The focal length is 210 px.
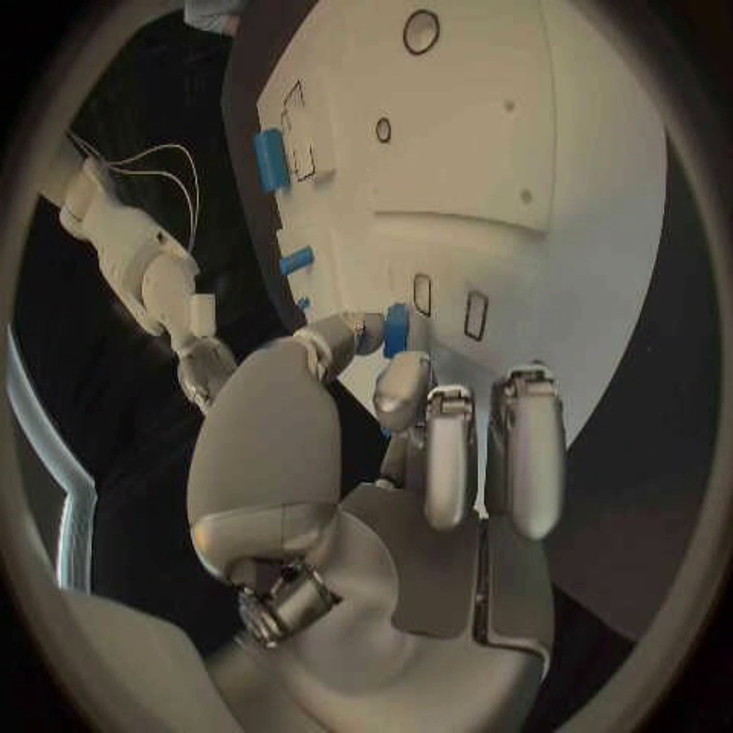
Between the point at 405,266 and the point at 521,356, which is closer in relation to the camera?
the point at 521,356

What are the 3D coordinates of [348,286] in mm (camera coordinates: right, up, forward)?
(-20, 63, 197)

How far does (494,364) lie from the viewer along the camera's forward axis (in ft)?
0.347

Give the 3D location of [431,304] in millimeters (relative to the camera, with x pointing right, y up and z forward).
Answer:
(39, 31, 126)

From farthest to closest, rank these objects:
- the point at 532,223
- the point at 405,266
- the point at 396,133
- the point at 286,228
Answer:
the point at 286,228 > the point at 405,266 > the point at 396,133 > the point at 532,223

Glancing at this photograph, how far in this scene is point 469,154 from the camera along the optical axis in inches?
2.64

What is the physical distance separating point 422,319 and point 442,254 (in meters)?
0.040

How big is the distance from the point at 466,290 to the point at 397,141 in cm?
7.8

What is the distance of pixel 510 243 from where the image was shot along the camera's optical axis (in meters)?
0.074

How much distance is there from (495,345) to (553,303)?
0.122ft

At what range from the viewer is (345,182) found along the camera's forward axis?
140 millimetres

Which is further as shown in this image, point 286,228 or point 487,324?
point 286,228

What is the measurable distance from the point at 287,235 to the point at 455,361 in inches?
10.54

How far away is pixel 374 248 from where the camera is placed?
5.82 inches

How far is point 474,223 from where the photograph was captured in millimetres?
84

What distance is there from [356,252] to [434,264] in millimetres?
80

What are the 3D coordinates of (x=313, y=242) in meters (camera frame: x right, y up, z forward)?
(-0.063, 0.113, 0.216)

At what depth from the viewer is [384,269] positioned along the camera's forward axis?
0.149 meters

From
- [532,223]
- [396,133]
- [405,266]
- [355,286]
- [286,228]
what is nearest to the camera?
[532,223]

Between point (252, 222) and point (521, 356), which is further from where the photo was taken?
point (252, 222)

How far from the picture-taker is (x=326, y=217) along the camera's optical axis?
0.598 feet

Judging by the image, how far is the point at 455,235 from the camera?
0.311 feet
